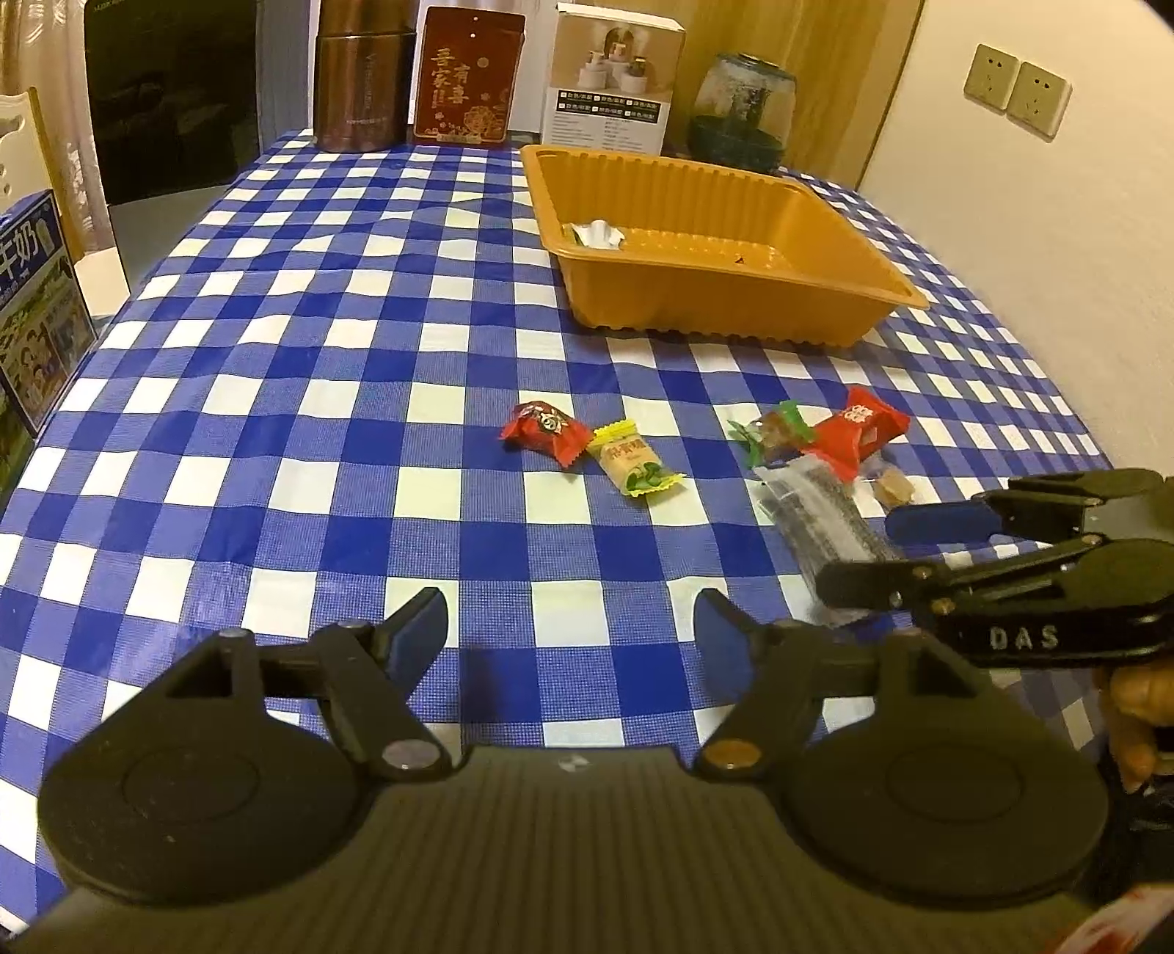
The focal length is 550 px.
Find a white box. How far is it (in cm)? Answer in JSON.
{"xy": [613, 81], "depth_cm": 47.7}
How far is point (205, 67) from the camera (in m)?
0.488
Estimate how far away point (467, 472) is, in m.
0.241
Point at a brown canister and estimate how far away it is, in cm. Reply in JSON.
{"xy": [364, 81], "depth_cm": 44.9}
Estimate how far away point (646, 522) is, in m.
0.241
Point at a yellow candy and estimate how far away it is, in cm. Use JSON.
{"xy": [633, 459], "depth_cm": 25.0}
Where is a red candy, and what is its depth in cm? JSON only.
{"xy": [547, 430], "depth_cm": 24.4}
